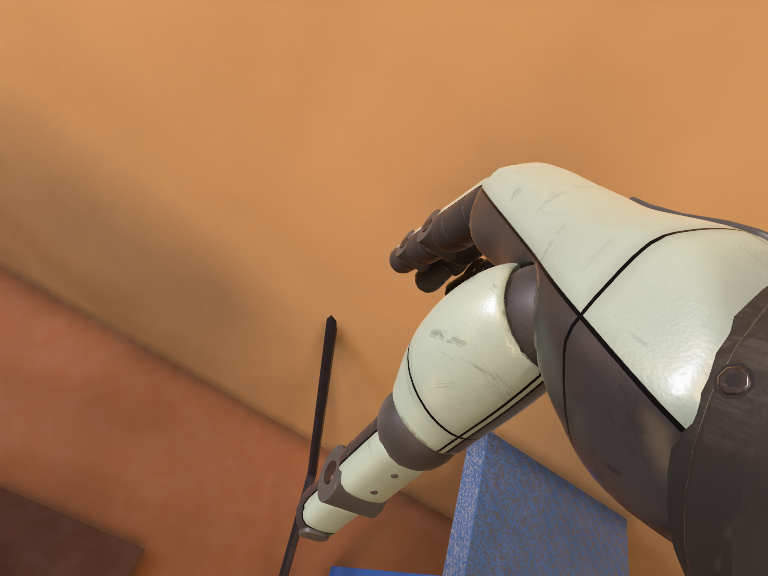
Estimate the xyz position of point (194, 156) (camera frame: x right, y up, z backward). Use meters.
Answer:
(-0.212, 0.147, -0.497)

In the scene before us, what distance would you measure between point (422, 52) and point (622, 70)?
0.471 ft

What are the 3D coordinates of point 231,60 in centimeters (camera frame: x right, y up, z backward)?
(-13.6, 20.3, -39.7)

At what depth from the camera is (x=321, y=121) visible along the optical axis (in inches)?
16.30

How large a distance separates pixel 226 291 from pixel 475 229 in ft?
2.05

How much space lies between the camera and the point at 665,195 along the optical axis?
0.36 m

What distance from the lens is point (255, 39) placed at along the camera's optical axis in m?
0.38

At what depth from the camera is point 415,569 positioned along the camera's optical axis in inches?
42.14

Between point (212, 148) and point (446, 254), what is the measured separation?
39.3 cm

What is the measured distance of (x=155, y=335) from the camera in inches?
35.21

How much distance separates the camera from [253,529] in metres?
0.92

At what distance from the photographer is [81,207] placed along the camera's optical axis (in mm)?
640

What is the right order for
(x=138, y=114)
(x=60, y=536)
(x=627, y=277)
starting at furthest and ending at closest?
(x=60, y=536), (x=138, y=114), (x=627, y=277)

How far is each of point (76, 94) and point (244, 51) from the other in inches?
9.23

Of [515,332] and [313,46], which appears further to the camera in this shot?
[313,46]

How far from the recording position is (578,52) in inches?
12.21

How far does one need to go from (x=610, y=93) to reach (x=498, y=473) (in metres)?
0.60

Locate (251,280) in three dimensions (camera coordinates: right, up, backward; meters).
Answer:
(-0.192, 0.011, -0.644)

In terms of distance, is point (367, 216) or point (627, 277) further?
point (367, 216)

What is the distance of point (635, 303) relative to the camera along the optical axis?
63mm

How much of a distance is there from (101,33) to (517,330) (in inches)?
19.91

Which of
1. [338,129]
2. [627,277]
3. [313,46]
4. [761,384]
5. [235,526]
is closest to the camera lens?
[761,384]

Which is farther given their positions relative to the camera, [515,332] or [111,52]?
[111,52]
